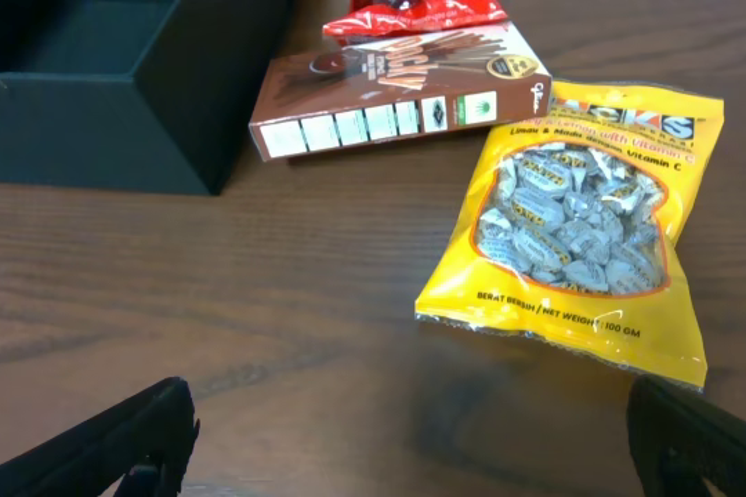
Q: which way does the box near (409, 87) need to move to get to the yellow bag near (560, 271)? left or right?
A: right
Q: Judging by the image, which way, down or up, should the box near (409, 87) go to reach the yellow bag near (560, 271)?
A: down
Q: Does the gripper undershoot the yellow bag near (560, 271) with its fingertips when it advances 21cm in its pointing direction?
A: nope
